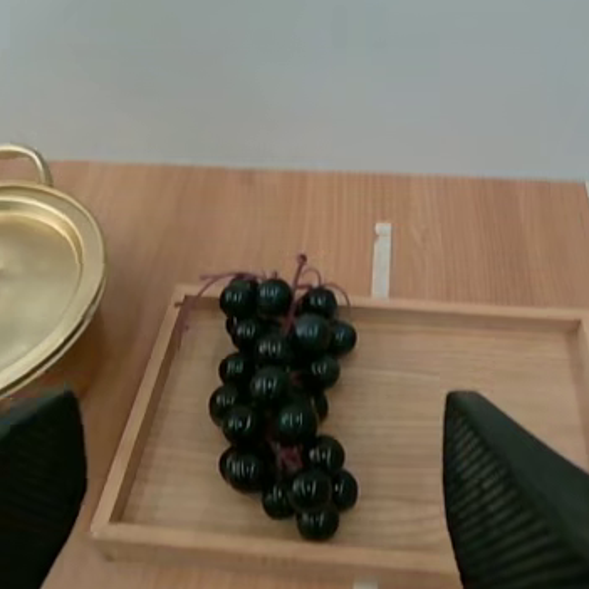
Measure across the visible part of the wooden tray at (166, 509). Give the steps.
Real size ≈ 15.8 cm
Edges: (355, 577), (372, 299)
Size in the image = √((372 − 355)² + (577 − 299)²) = 279 px
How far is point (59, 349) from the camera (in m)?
0.33
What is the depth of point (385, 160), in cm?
51.8
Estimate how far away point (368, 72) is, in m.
0.46
